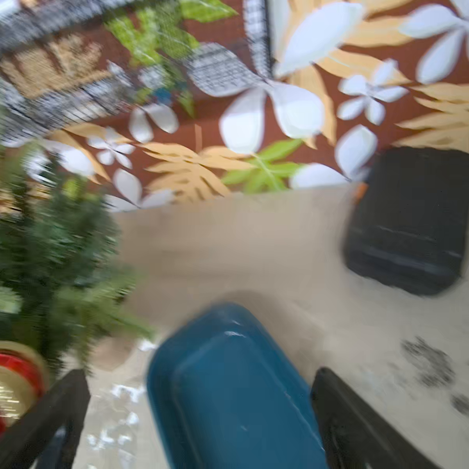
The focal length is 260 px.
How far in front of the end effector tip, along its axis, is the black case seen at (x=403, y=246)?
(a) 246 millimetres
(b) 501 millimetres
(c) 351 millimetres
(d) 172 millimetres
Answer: a
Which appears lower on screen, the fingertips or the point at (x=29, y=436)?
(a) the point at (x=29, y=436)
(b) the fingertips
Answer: a
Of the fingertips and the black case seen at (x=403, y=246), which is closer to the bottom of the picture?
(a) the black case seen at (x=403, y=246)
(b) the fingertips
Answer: b
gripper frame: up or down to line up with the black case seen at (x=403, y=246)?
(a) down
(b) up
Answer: a
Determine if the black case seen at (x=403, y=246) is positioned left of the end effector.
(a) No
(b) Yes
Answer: a
